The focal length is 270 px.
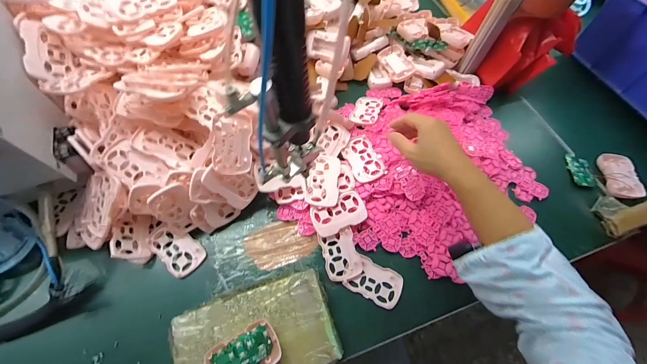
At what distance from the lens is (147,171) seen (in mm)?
391

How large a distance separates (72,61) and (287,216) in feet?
1.325

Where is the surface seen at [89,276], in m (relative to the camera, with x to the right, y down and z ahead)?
(-0.351, 0.142, 0.410)

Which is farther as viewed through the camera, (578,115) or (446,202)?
(578,115)

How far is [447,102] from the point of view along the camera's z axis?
0.542m

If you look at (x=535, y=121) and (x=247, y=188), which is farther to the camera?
(x=535, y=121)

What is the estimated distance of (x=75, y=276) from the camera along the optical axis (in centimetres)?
39.5

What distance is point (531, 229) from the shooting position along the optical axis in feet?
1.031

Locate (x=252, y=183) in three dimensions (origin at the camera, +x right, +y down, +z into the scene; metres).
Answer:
(-0.116, 0.003, 0.444)

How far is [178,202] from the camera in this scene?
1.323ft

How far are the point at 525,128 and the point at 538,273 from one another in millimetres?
449

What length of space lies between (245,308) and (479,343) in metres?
1.054

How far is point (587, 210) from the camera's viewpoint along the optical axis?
1.608ft

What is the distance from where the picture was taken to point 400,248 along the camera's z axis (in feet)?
1.447

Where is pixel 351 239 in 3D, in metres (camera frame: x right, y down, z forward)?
(0.045, 0.091, 0.434)

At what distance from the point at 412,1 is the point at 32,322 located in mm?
990

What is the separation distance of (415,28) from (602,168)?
1.570 feet

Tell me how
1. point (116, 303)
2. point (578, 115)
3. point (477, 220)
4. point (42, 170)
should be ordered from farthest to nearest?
point (578, 115)
point (116, 303)
point (42, 170)
point (477, 220)

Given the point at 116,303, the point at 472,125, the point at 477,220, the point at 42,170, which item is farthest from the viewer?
the point at 472,125

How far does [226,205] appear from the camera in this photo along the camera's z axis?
44.2cm

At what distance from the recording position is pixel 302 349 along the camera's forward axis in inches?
13.95

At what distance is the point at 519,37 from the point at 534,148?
0.749 feet
